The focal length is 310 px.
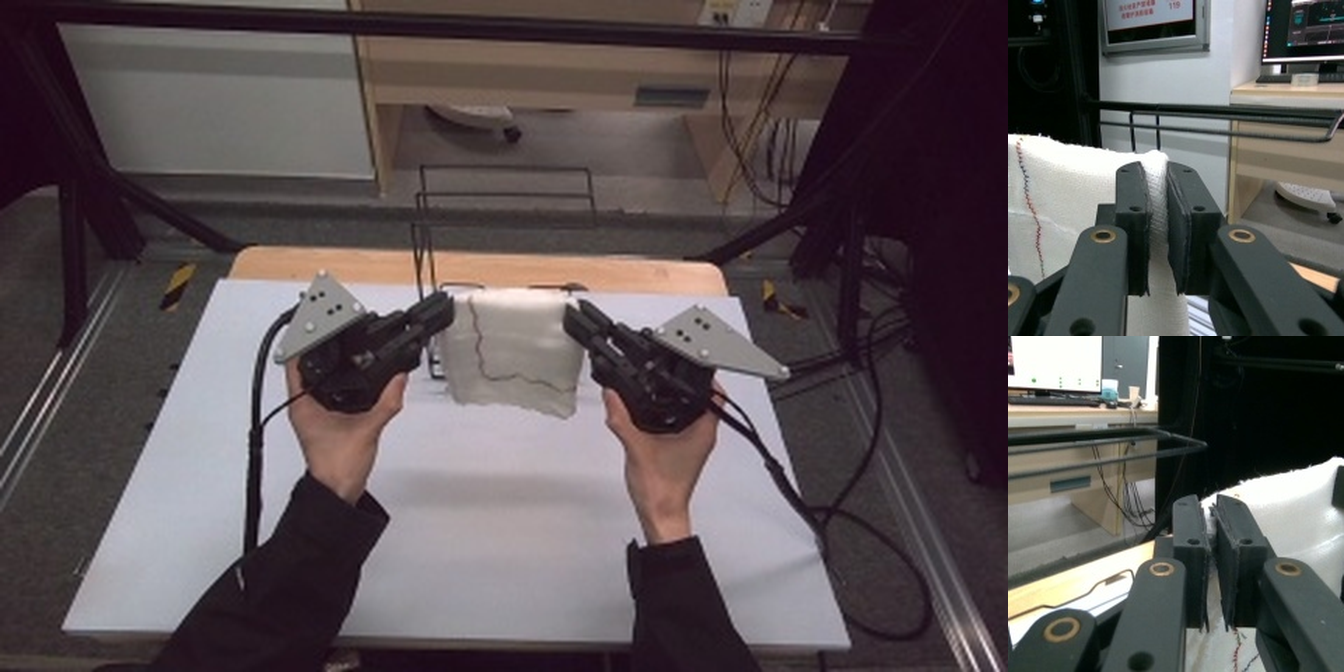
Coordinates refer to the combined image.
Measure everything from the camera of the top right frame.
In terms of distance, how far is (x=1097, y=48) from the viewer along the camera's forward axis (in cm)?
150.5

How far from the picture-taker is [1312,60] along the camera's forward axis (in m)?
1.63

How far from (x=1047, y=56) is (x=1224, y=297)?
65.48 inches

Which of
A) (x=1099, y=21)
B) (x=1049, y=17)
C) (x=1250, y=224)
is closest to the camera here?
(x=1049, y=17)

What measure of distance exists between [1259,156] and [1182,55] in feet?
1.98

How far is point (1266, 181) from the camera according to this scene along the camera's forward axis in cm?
222.6

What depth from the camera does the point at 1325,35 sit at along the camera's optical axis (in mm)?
1565

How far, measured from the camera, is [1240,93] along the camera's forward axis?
1.42 metres

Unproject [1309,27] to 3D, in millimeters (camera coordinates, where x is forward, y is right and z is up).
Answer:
(1582, 634, 680)

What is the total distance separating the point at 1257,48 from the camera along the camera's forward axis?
1661 mm

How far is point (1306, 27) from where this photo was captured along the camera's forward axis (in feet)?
5.21

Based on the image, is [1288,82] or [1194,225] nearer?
[1194,225]

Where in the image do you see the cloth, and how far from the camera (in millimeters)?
[1054, 203], 151 millimeters

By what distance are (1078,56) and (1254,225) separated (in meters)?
1.28

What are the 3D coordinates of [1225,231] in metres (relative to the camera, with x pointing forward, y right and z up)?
(0.074, 0.011, -0.015)

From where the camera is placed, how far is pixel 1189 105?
1217 millimetres

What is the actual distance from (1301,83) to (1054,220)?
1.44 m

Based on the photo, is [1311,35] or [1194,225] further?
[1311,35]
